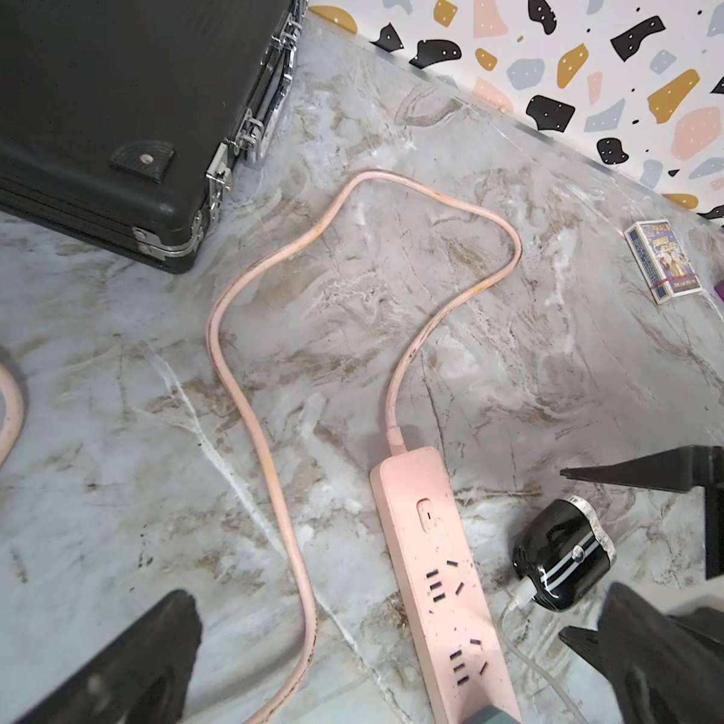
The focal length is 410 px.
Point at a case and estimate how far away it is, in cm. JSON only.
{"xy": [85, 114], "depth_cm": 20.9}
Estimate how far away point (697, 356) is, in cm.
44.5
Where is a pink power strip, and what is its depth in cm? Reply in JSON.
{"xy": [447, 612], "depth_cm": 23.3}
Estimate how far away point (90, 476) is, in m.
0.21
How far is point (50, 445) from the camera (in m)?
0.21
